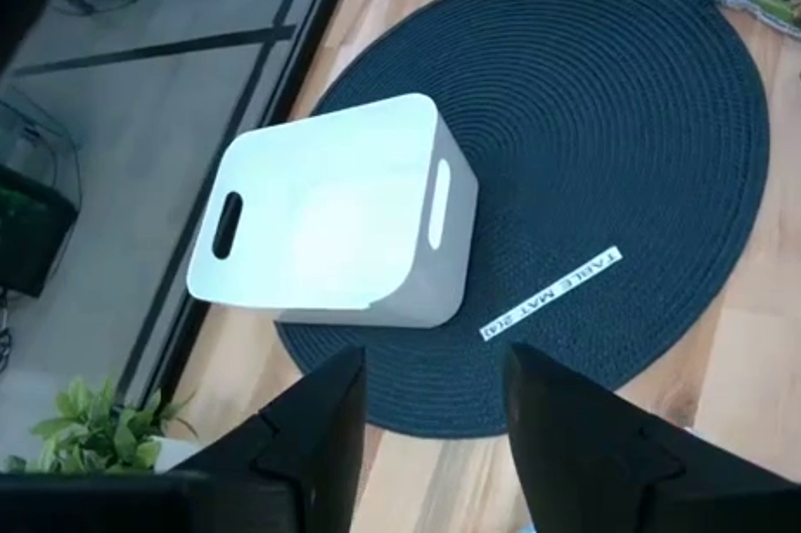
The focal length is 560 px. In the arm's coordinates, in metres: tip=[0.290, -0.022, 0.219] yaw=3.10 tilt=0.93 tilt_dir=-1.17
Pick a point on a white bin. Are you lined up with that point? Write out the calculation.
White bin: at (339, 217)
Spot straight below the gripper: (629, 482)
Offset right in the picture ≈ -0.181 m
Offset up in the picture ≈ 0.213 m
Picture right, in the arm's axes = (cos(yaw), sin(yaw)) = (cos(3.10), sin(3.10)) = (-0.999, 0.042)
Picture up, in the arm's axes = (-sin(yaw), cos(yaw)) = (-0.042, -0.999)
Move = offset right * picture right + offset up * picture up = -0.181 * (-0.999, 0.042) + 0.213 * (-0.042, -0.999) = (0.172, -0.220) m
Target = tip + move = (0.290, -0.022) + (0.172, -0.220) = (0.462, -0.242) m
Length of the move = sqrt(0.172^2 + (-0.220)^2) = 0.279 m
Lined up (within 0.02 m)? 0.279 >= 0.02, so no
